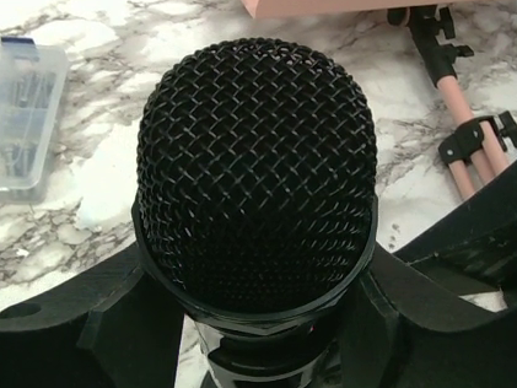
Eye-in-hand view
### Sharing only one half of the picture, right or left, which half would mostly show the black clamp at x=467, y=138?
right

### Where should a text box go to avoid covering the black clamp, right or left?
left

### Moving the black clamp and the black microphone only sideways so that one eclipses the other as seen from the camera, which gets eclipsed, the black clamp or the black microphone?
the black clamp

### Would the camera flash's light be stronger by the time it reached the black clamp than at the black microphone?
no

